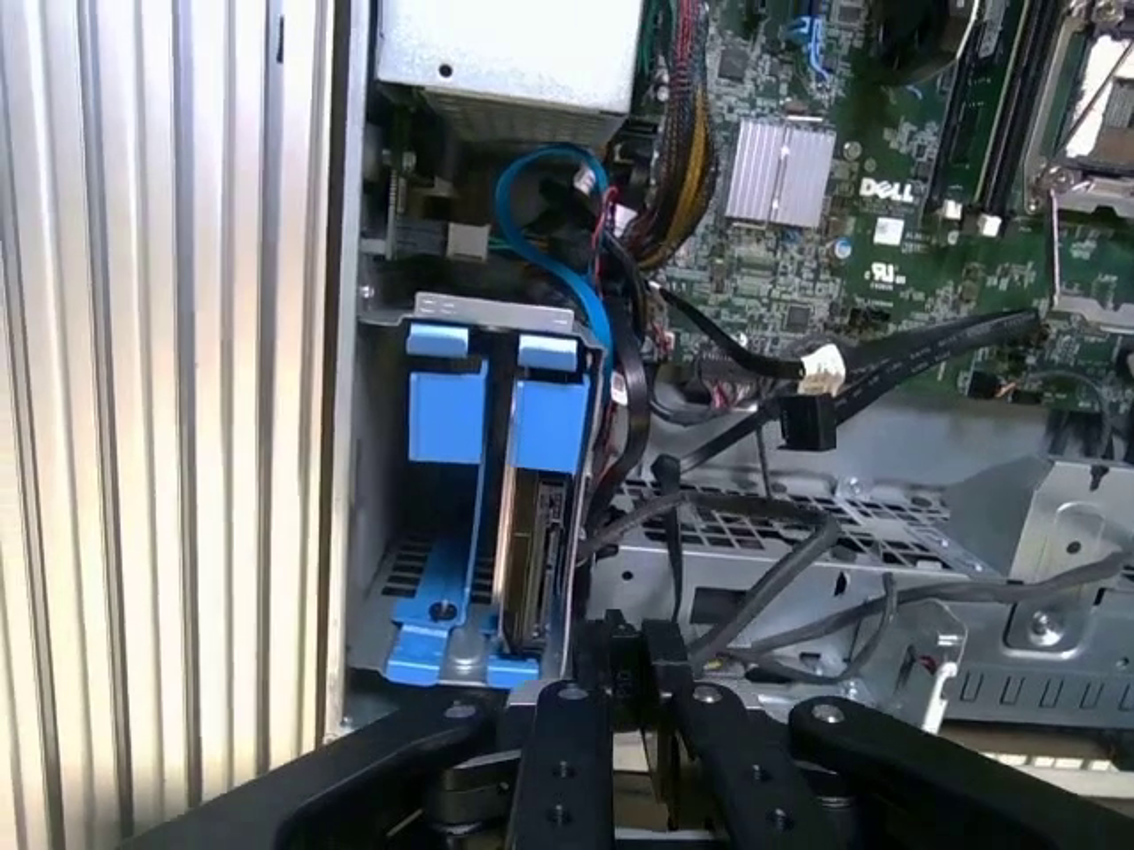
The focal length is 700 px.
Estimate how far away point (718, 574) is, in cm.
28.3
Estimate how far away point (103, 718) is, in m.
0.392
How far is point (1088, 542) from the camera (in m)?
0.284
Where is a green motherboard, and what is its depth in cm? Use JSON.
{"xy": [798, 231], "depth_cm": 32.4}
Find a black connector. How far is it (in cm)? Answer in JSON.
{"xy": [807, 422], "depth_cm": 16.8}
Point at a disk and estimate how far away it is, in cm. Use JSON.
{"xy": [532, 549], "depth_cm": 22.0}
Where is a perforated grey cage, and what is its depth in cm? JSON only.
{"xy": [900, 533], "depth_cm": 32.8}
